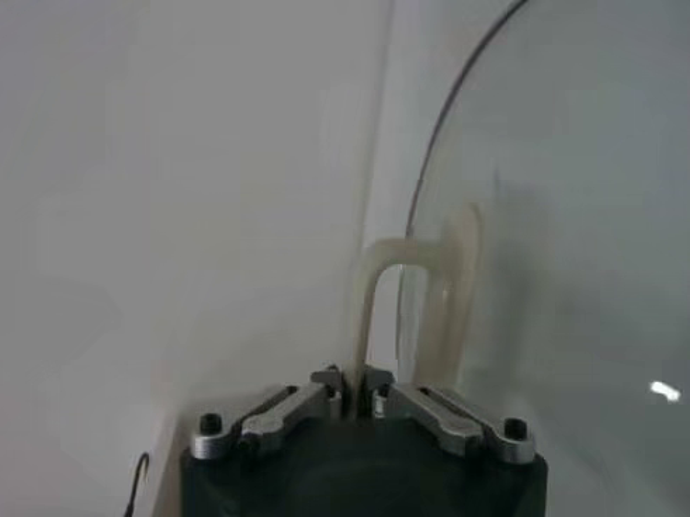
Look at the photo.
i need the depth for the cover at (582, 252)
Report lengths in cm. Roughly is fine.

Around 16 centimetres

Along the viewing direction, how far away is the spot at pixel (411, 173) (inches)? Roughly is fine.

Around 13 inches

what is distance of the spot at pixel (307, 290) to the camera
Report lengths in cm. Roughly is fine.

Around 51 centimetres

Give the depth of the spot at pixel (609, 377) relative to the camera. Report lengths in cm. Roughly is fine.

Around 14 centimetres

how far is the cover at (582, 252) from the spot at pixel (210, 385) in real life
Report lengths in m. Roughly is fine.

Around 0.47 metres

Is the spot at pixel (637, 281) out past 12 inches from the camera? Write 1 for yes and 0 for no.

0

